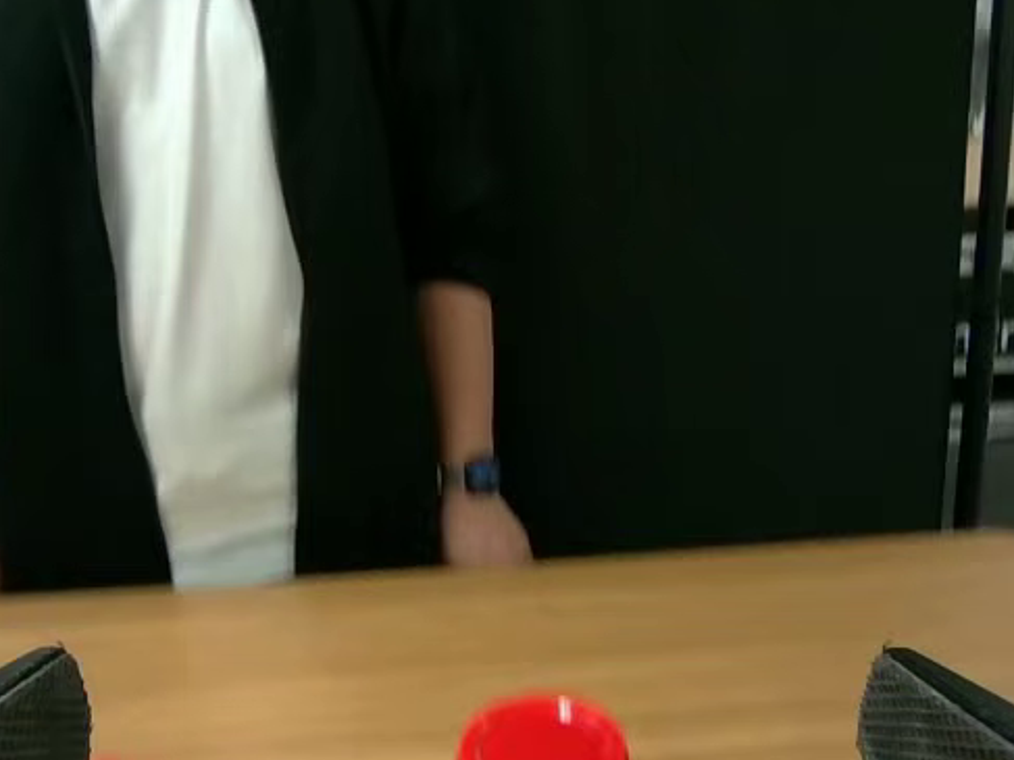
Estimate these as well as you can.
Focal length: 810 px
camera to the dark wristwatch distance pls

roughly 73.1 cm

